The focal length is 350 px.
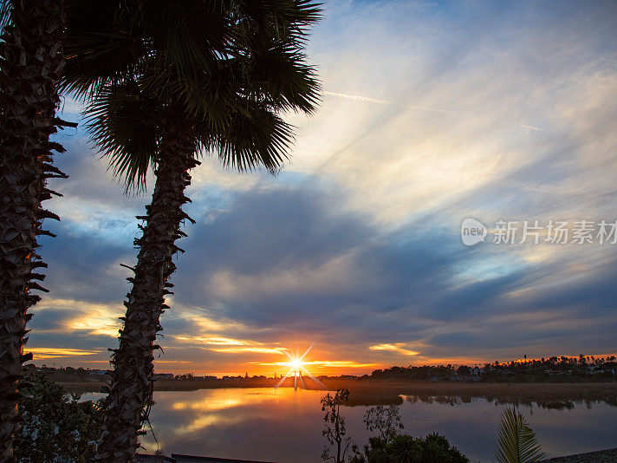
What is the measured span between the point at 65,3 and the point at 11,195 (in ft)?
7.30

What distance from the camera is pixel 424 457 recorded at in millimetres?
8588

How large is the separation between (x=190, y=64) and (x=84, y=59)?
5.49 ft

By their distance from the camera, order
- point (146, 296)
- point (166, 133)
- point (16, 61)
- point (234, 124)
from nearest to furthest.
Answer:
point (16, 61) → point (146, 296) → point (166, 133) → point (234, 124)

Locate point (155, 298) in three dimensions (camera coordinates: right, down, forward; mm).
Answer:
(-2087, 914, 4701)

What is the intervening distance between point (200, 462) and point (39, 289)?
13.7 metres

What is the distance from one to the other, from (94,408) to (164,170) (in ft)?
28.4

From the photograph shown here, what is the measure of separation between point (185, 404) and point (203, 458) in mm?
63288

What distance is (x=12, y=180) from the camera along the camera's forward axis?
321 cm

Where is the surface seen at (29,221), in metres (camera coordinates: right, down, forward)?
(-2.63, -0.10, 3.23)

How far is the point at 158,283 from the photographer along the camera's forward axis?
4.76m

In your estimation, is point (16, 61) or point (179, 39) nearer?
point (16, 61)

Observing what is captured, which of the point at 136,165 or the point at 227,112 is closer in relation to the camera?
the point at 227,112

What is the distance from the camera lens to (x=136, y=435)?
4369mm

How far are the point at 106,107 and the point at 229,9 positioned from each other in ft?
10.2

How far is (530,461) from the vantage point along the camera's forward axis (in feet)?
12.9

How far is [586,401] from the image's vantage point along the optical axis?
50125mm

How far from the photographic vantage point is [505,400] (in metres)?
48.5

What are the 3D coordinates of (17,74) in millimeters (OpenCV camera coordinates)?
(-2861, -1549, 3383)

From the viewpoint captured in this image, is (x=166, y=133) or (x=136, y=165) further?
(x=136, y=165)

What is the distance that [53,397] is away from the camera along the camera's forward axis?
30.0ft

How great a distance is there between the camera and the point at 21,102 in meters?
3.33

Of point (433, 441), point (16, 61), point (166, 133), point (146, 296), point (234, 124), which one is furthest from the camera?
point (433, 441)
